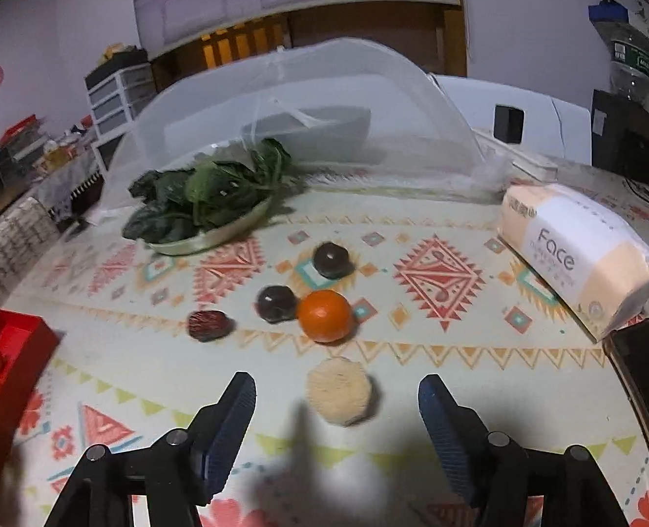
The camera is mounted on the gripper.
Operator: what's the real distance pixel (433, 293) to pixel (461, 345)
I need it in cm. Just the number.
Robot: 4.8
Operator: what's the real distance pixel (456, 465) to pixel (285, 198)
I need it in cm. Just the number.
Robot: 34.0
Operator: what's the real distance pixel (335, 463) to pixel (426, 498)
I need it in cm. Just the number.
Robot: 4.9
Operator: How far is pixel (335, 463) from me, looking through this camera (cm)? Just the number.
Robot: 12.3
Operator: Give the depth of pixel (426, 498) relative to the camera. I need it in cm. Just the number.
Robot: 10.1
